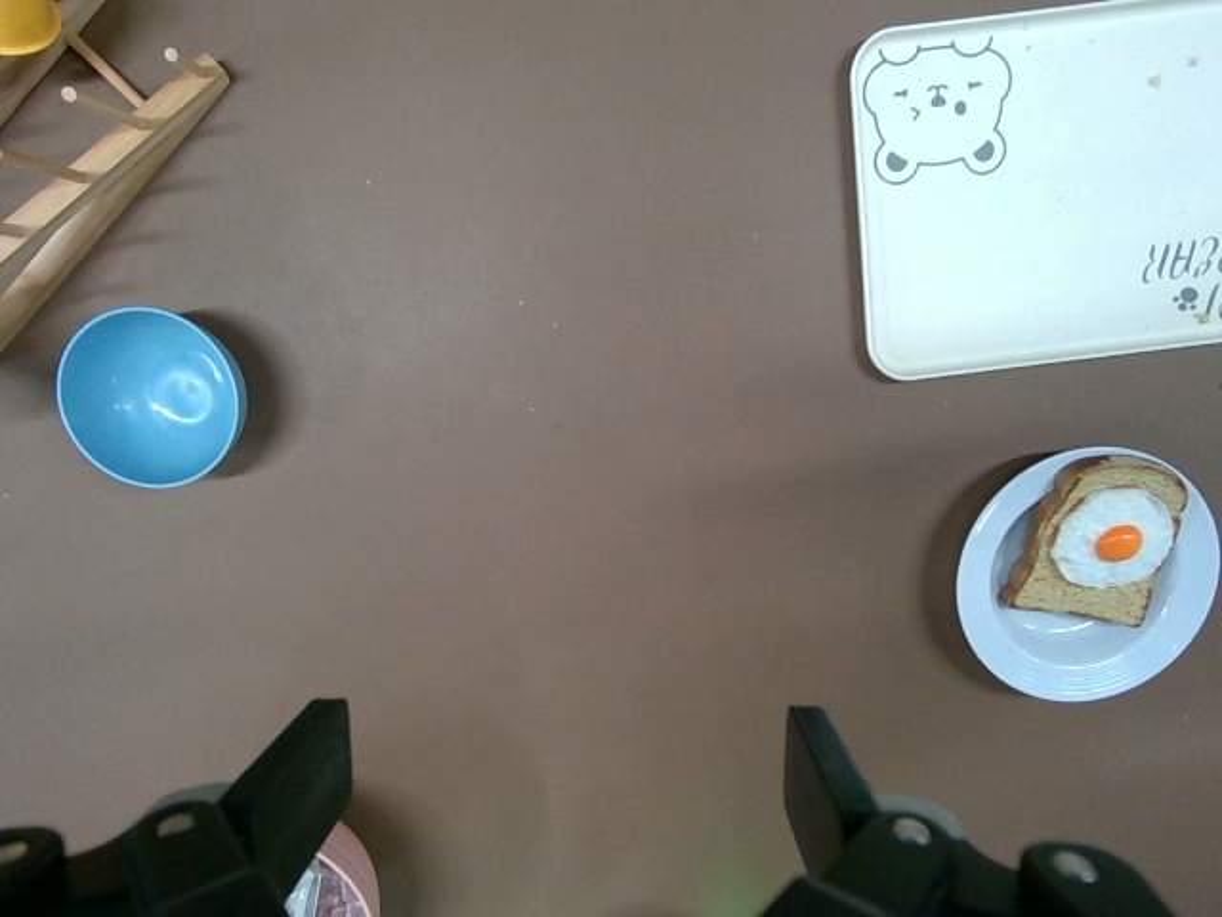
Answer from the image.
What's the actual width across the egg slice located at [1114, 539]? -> 0.097 m
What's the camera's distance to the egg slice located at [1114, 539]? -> 0.582 m
